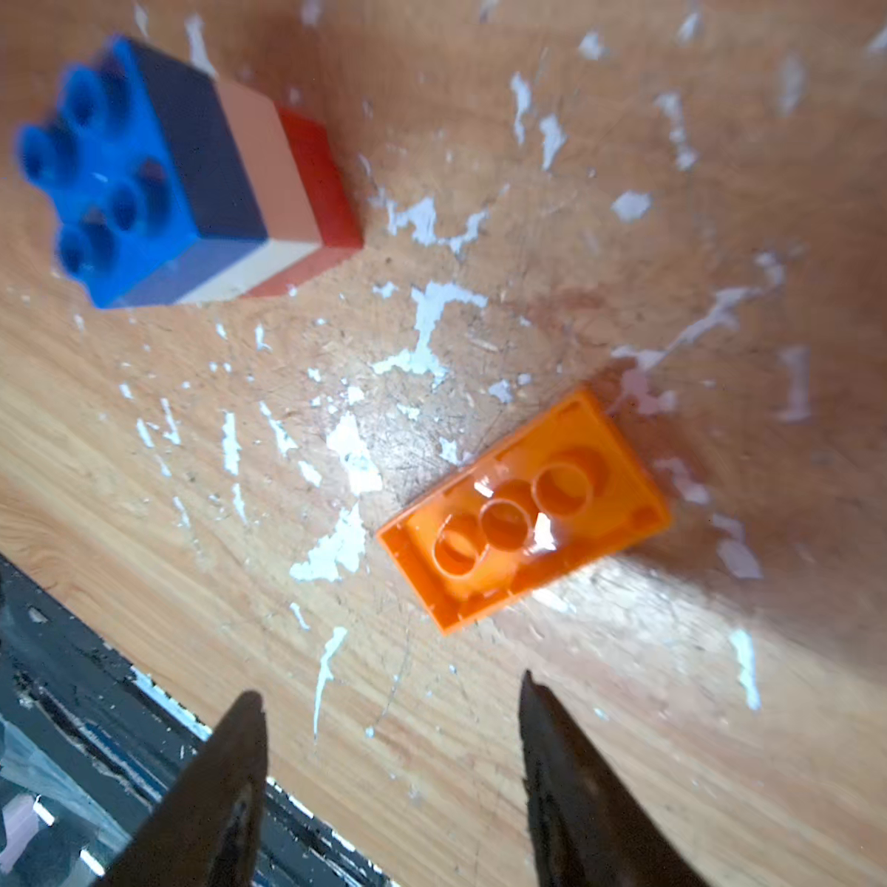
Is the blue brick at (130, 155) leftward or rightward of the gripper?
left
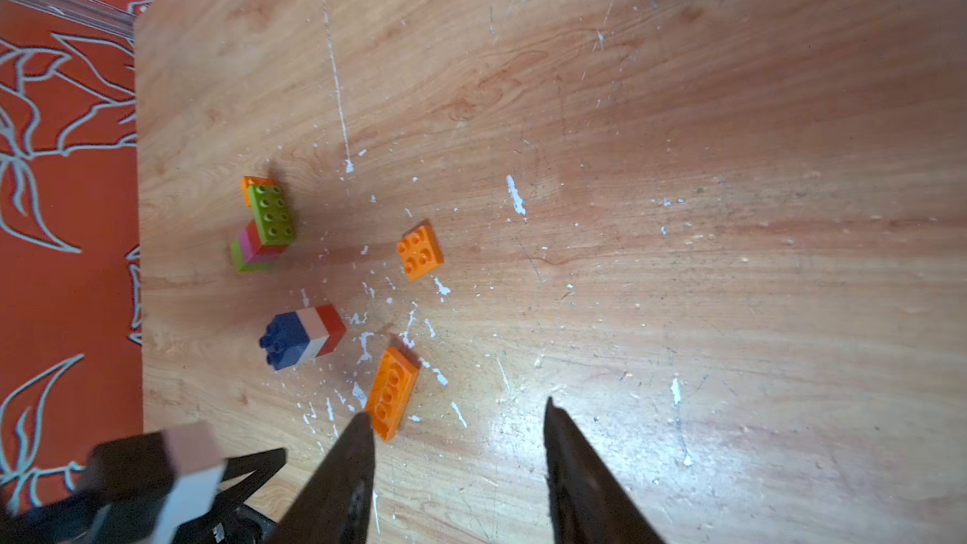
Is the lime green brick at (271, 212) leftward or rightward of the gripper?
left
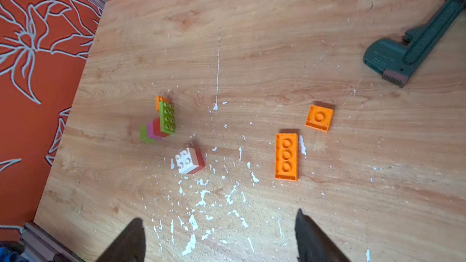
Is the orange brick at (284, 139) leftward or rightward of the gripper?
right
